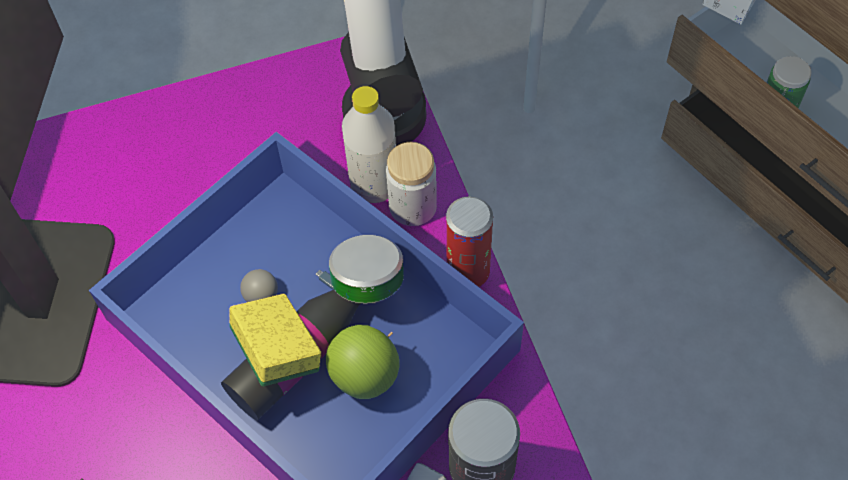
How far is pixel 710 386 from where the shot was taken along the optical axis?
2.293 meters

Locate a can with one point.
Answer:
(483, 441)

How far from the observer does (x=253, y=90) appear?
1533 millimetres

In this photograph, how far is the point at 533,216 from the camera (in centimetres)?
250.9

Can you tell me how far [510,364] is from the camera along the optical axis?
1.317 meters

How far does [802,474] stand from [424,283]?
117.8 centimetres

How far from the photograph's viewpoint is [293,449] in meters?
1.267

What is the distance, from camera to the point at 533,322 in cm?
237.5

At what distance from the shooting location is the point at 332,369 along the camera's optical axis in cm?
125.0

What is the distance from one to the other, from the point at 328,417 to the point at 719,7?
2.375 ft

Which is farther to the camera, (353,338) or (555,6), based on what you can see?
(555,6)

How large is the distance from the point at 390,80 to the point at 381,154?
93 mm

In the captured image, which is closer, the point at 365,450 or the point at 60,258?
the point at 365,450

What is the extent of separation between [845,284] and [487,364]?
1.348 metres

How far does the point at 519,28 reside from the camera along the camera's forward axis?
2.788 m

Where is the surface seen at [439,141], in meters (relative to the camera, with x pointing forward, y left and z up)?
(1.483, -0.020, 0.130)

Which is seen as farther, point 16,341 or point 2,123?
point 16,341

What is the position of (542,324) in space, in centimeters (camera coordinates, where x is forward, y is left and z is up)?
(237.2, -25.0, -17.8)
